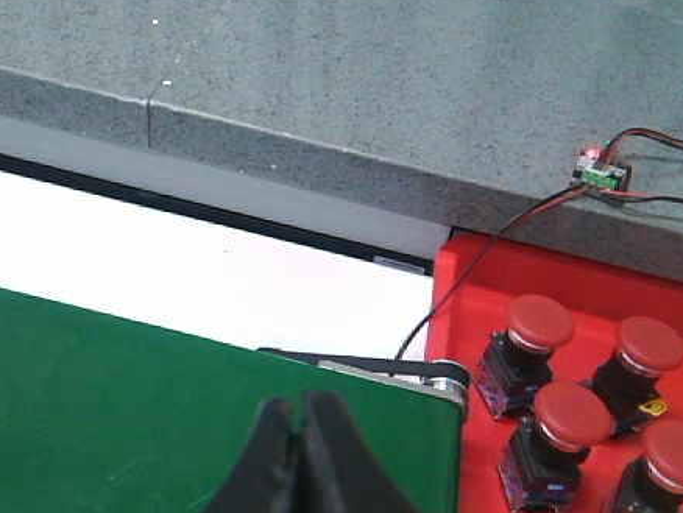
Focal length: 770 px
1. Does the spot at pixel (331,94) fall at a range of less than 100 cm from the camera? (yes/no)
yes
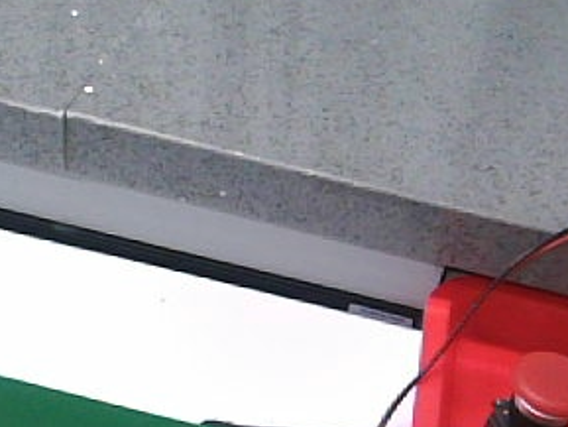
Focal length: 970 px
2. Does the spot at pixel (392,349) fall at a range of less than 70 cm from the camera? (yes/no)
yes
